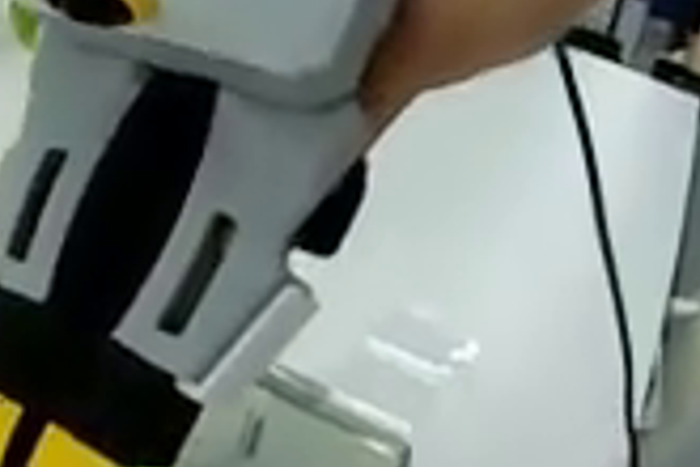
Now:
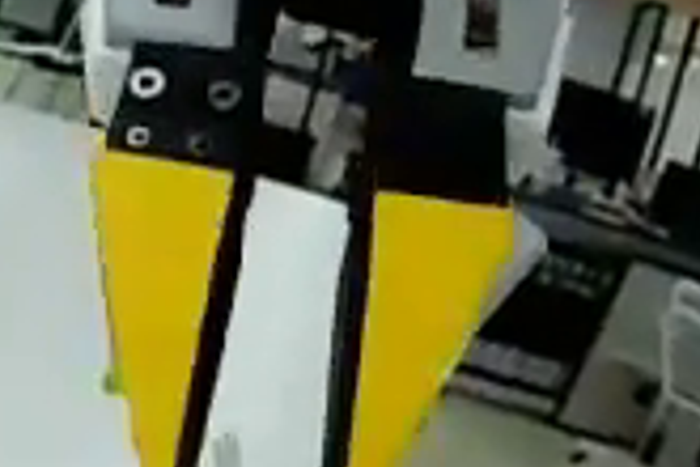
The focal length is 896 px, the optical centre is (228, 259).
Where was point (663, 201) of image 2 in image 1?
out of view
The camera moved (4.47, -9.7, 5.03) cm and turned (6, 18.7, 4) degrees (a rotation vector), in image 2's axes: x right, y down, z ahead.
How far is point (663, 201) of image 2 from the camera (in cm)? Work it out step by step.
Same point in image 1: out of view, so can't triangulate
Estimated depth ≈ 320.2 cm
